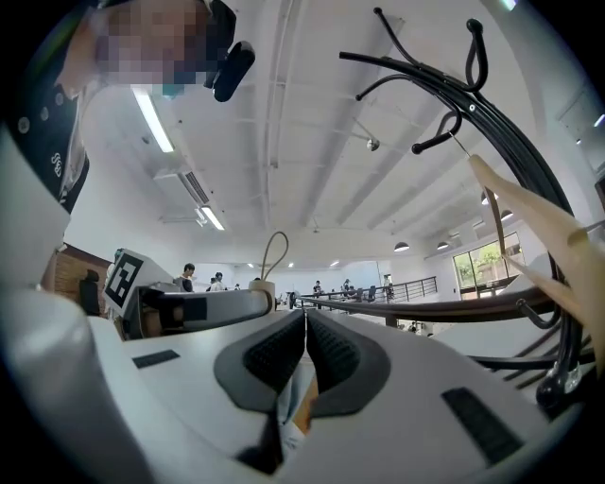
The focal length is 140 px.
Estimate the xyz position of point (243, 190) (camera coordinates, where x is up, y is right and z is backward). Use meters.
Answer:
(1.189, -1.480, -3.068)

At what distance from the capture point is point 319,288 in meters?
4.88

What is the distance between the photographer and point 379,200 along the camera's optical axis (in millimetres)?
3962

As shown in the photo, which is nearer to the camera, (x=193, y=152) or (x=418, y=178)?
(x=193, y=152)

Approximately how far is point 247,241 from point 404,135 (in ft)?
16.90

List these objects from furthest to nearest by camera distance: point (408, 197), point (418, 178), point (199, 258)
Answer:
1. point (199, 258)
2. point (408, 197)
3. point (418, 178)

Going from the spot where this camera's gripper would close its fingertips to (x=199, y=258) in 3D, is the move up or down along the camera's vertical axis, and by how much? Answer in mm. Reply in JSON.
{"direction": "down", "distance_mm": 530}

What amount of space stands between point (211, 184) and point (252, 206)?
1.23m

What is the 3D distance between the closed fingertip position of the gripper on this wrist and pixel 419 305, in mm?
749

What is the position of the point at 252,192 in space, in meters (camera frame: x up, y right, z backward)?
(1.170, -1.287, -3.187)

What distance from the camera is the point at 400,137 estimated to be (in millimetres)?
2091

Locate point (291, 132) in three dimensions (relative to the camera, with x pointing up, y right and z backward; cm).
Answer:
(178.1, -24.9, -200.5)

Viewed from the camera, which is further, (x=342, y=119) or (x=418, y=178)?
(x=418, y=178)

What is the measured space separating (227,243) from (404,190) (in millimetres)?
5785

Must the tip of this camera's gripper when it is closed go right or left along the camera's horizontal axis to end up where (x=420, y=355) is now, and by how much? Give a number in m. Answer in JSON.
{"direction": "right", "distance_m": 0.056}

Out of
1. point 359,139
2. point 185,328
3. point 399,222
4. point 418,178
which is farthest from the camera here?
point 399,222

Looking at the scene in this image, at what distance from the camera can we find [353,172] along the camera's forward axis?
3.05 metres

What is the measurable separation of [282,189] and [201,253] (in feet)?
11.58

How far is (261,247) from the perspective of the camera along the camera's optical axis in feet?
15.70

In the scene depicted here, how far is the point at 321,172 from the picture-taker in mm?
2983

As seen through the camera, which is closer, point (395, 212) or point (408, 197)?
point (408, 197)

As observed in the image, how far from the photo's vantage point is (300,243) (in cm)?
496.8

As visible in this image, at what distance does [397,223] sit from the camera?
15.808 ft

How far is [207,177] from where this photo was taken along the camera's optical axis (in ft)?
8.14

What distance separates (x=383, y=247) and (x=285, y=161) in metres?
4.77

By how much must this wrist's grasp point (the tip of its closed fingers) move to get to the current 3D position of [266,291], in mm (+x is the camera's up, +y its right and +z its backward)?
(6, -31, -20)

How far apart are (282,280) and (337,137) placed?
4.34m
